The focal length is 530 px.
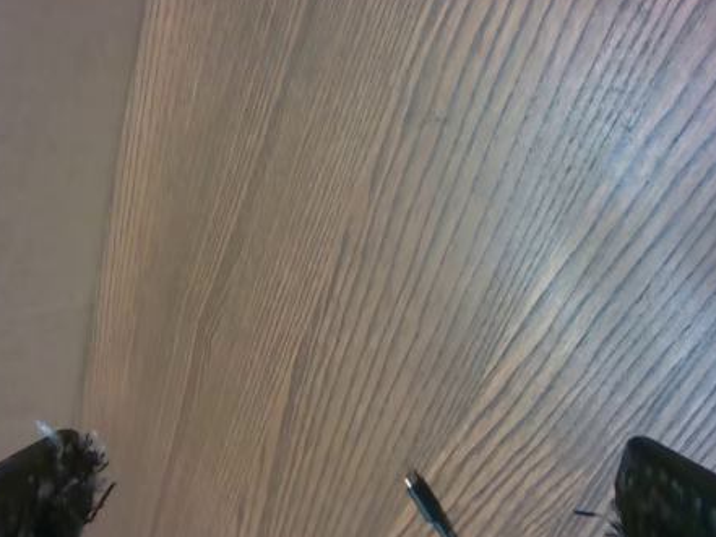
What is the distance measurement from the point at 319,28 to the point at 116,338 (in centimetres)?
36.9

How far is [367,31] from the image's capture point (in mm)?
307

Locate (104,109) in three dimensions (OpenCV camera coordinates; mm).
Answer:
(-216, -136, 450)

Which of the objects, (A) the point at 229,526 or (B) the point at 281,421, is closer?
(B) the point at 281,421

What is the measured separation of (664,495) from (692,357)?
0.607 feet

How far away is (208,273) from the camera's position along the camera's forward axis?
1.403 feet

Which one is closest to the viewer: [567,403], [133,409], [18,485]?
[18,485]

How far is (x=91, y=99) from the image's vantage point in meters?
0.438

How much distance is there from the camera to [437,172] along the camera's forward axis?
0.965 feet

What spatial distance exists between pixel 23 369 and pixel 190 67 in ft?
1.157

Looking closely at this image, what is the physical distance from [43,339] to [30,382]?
53 millimetres

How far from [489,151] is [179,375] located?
0.342 meters

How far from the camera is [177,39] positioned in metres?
0.407

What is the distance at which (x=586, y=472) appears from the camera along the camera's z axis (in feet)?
0.885

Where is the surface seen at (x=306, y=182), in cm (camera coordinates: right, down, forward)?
(-3.4, -5.7, 35.2)

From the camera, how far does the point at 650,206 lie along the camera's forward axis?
0.235m

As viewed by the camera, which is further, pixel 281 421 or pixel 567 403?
pixel 281 421

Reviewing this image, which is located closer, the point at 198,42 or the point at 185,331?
the point at 198,42

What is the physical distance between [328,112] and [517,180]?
0.427ft

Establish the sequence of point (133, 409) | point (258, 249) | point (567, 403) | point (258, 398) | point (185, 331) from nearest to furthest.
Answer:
point (567, 403) < point (258, 249) < point (258, 398) < point (185, 331) < point (133, 409)

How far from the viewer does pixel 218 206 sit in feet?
1.341

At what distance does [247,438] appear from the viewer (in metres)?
0.430

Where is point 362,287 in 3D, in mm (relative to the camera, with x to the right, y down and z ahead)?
(3, 12, 338)
